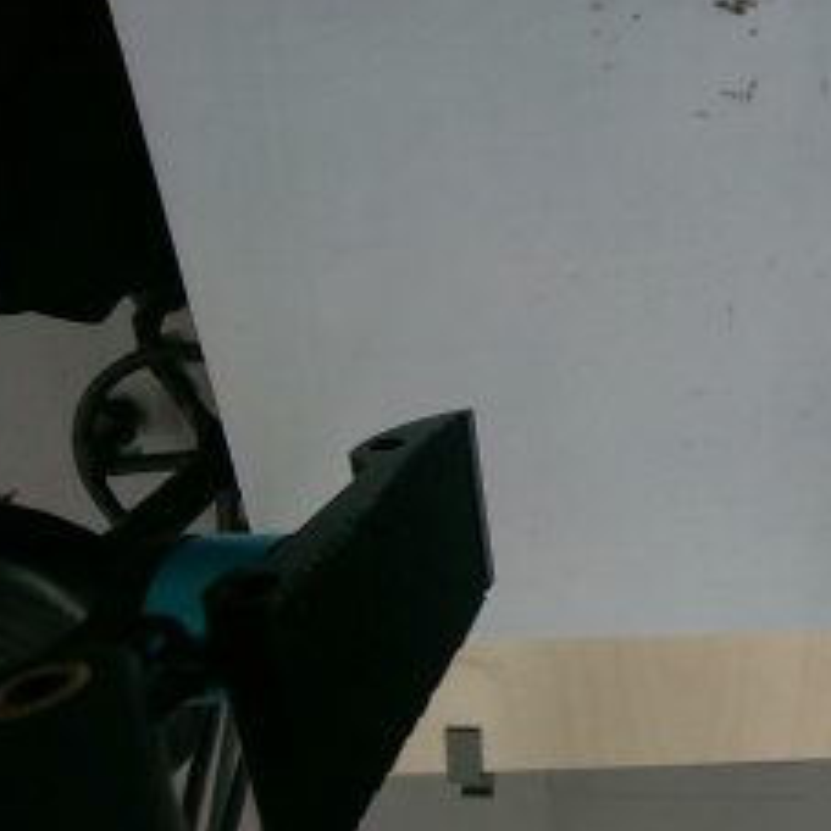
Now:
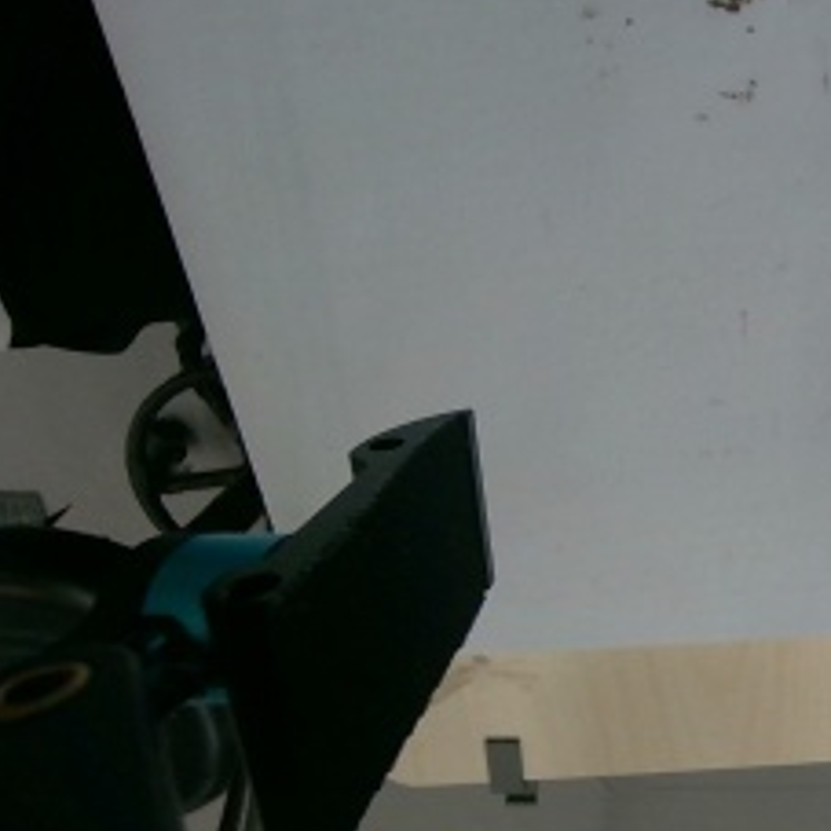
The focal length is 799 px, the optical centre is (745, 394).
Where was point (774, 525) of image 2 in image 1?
[749, 519]
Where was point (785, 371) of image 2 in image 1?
[768, 367]
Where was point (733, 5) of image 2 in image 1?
[738, 7]
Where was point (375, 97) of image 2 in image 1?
[378, 73]
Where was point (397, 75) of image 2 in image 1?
[402, 53]
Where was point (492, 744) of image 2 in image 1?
[452, 733]
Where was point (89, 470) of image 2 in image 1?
[30, 448]
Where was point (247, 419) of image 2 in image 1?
[224, 390]
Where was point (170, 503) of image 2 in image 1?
[115, 485]
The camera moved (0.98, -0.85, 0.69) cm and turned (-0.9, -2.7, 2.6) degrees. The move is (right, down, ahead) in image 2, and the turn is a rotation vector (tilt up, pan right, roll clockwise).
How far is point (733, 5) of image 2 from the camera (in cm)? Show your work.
Match in image 1: (738, 7)
Lens distortion: small
With the camera's turn undone = (738, 7) rotated by (0.9, 2.7, -2.6) degrees = (758, -9)
Shift in x = 758 - 733 = 25 px
Pixels from centre = 758 - 745 = 13 px
Depth = (focal length · move right - pixels from centre · move ahead) / shift = (799 · 0.98 - 13 · 0.69) / 25 = (783.02 - 8.97) / 25 = 774.05 / 25 = 31.0 cm
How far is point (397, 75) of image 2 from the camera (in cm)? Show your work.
Match in image 1: (402, 53)
Lens distortion: small
With the camera's turn undone = (402, 53) rotated by (0.9, 2.7, -2.6) degrees = (429, 60)
Shift in x = 429 - 397 = 32 px
Pixels from centre = 429 - 745 = -316 px
Depth = (focal length · move right - pixels from centre · move ahead) / shift = (799 · 0.98 - (-316) · 0.69) / 32 = (783.02 - (-218.04)) / 32 = 1001.06 / 32 = 31.3 cm
